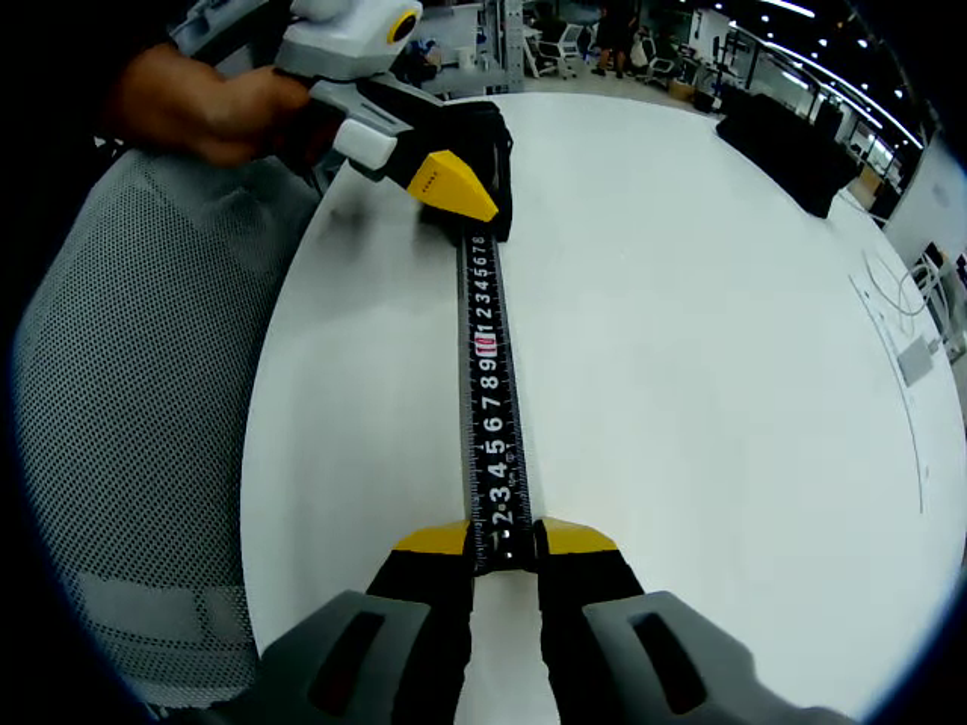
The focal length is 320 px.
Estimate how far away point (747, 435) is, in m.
0.132
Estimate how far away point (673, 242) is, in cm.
19.7
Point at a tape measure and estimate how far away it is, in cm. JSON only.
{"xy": [494, 467], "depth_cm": 12.2}
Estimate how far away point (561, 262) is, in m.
0.190
